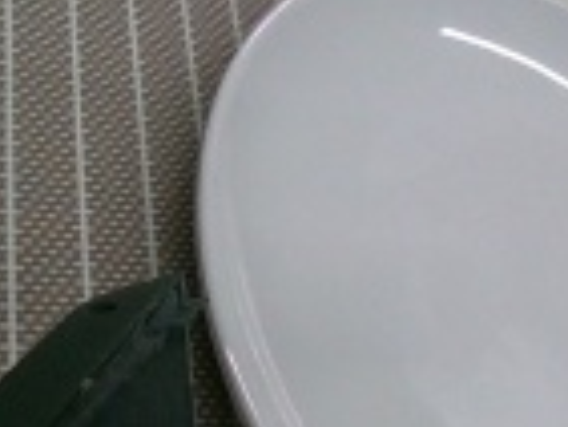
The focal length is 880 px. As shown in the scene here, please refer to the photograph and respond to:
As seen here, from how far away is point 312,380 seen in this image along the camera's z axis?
173 millimetres

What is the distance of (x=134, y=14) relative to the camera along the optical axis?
0.206 meters

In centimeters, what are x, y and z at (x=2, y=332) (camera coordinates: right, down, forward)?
(-4.6, 2.0, 15.5)

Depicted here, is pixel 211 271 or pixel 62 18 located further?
pixel 62 18

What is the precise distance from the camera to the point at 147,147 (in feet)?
0.618

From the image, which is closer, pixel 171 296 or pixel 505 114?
pixel 171 296

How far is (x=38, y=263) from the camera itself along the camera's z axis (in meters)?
0.165

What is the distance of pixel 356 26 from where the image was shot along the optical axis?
22.1 centimetres

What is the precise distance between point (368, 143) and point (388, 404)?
2.69 inches

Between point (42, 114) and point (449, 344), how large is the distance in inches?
3.81

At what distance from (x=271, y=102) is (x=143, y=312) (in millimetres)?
117

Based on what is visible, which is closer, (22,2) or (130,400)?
(130,400)

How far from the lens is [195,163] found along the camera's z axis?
19.1 centimetres

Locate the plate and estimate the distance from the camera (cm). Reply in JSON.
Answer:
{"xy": [525, 384], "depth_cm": 19.6}

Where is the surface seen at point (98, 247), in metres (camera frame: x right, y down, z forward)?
(-0.034, 0.007, 0.171)

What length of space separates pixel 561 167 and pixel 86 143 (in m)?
0.134

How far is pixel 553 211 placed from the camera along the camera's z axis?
233mm

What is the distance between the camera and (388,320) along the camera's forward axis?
0.624ft
